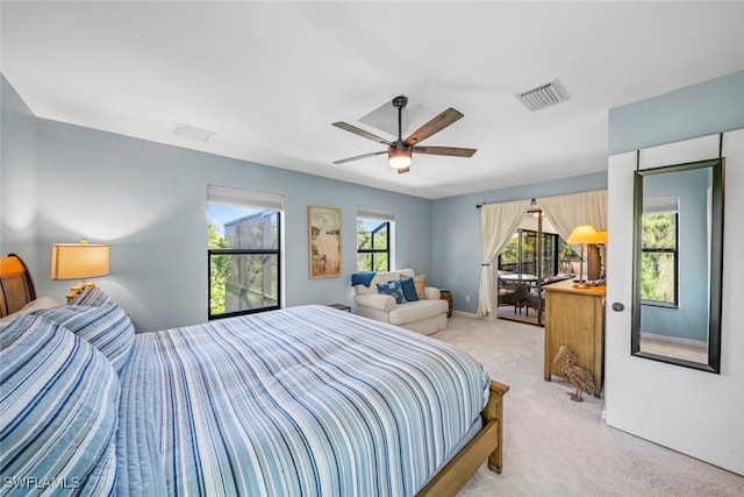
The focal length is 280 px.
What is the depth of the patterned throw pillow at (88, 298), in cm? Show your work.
Endpoints: (69, 301), (114, 301)
Actual size ≈ 29.4 cm
Size in pixels = 114 − 69 = 45 px
Depth = focal length × actual size ÷ size in pixels = 280 × 29.4 ÷ 45 = 182.9 cm
